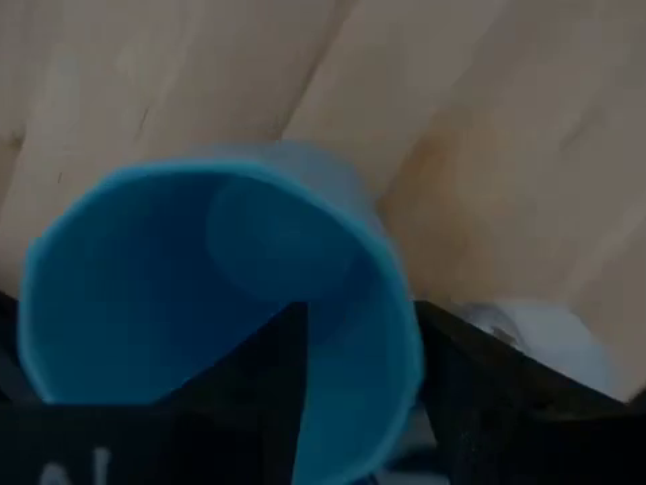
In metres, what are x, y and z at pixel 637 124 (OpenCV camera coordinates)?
(0.114, -0.043, 0.156)

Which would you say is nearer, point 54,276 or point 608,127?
point 54,276

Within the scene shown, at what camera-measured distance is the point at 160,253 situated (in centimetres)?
13.0

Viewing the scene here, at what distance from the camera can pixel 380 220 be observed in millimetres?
170

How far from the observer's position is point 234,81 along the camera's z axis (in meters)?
0.158

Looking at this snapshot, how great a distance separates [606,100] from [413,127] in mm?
68

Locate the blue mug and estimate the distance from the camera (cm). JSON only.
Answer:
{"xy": [221, 317], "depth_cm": 15.3}

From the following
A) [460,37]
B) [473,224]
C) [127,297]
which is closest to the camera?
[127,297]

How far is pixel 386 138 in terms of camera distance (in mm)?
161

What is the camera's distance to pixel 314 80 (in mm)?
156

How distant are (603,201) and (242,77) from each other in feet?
0.470

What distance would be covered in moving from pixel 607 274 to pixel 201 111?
0.172 m

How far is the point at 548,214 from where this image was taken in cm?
16.8

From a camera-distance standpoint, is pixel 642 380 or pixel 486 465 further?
pixel 642 380

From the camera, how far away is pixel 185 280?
14.4 centimetres

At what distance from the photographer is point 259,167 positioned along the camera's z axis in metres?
0.063

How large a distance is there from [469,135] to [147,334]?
126 mm

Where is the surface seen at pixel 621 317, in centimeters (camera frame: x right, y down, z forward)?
(12.5, 3.1, 18.1)
